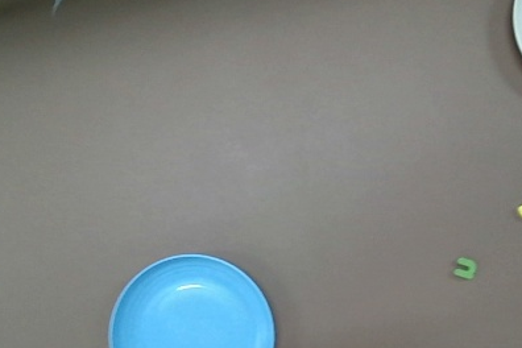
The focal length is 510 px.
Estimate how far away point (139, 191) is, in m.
0.636
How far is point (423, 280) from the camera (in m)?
0.637
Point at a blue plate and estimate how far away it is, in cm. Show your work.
Location: (191, 331)
Opposite edges: (110, 336), (273, 336)
Size in pixels = 273 − 110 = 163 px
True size ≈ 19.7 cm
Depth = focal length × true size ÷ size in pixels = 510 × 19.7 ÷ 163 = 61.6 cm
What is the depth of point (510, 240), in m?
0.638
